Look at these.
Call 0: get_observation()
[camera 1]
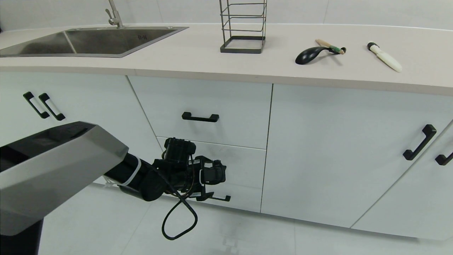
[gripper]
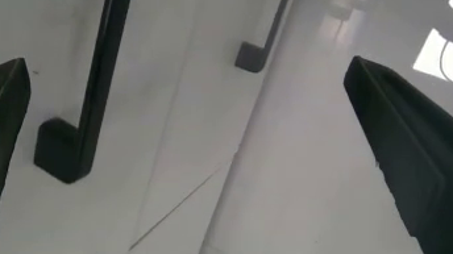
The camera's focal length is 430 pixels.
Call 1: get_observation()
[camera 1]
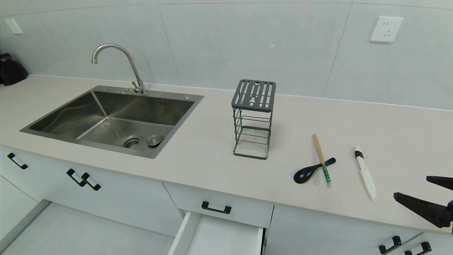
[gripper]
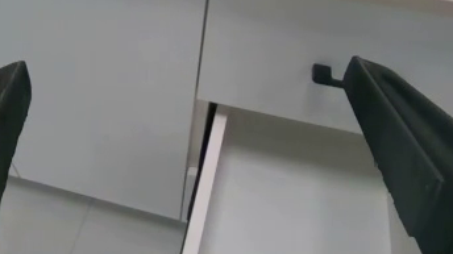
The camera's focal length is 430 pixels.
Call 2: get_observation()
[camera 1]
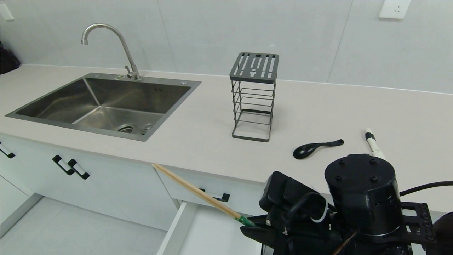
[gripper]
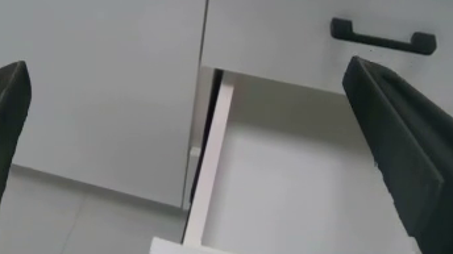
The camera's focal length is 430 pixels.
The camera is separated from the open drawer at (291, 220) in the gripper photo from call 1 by 74 cm.
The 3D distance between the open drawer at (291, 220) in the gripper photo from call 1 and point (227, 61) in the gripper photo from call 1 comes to 32 cm.
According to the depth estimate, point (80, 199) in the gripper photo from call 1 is 106 cm from the camera.
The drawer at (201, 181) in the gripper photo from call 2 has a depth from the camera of 52 cm.
